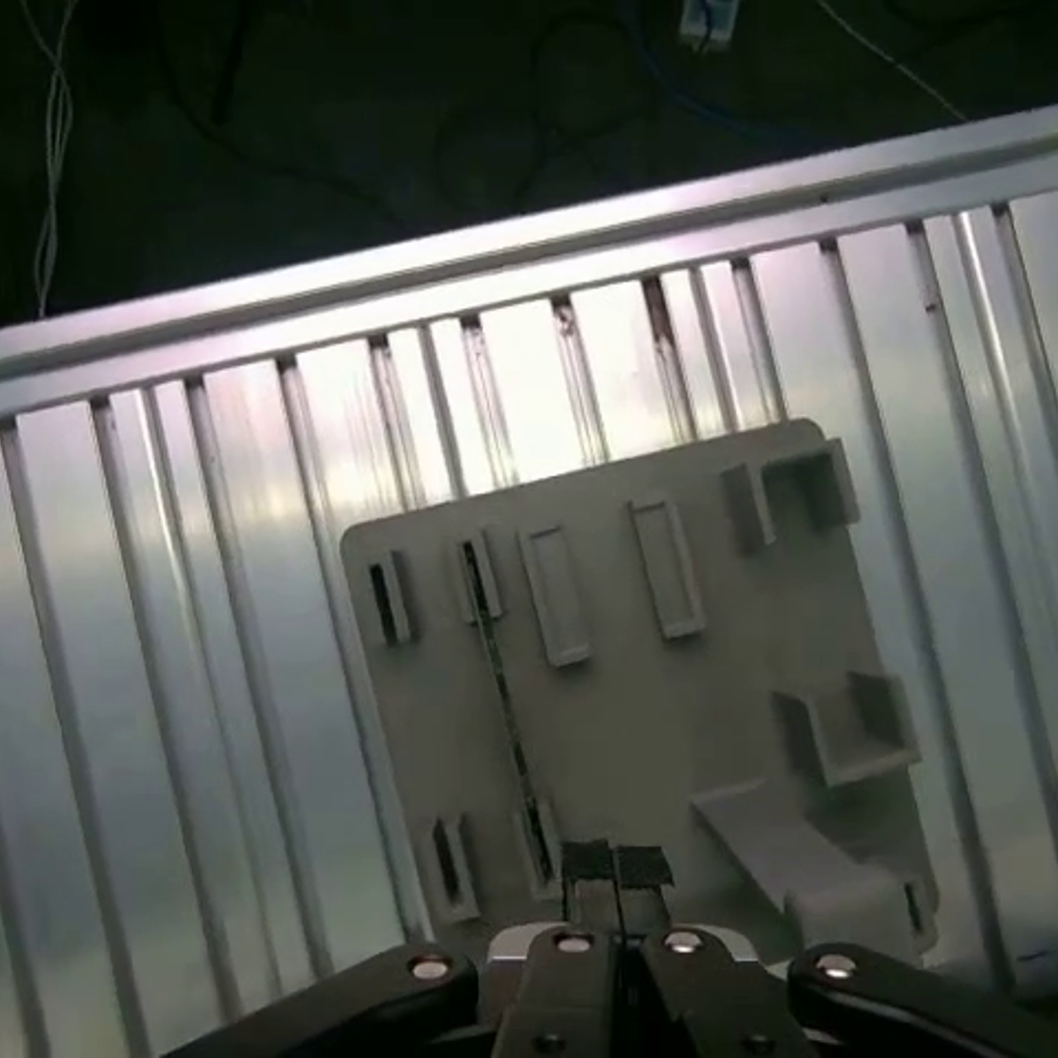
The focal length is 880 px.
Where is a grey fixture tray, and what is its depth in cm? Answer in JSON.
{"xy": [710, 710], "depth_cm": 35.8}
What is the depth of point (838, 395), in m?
0.375
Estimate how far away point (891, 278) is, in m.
0.377
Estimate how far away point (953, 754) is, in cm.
36.9
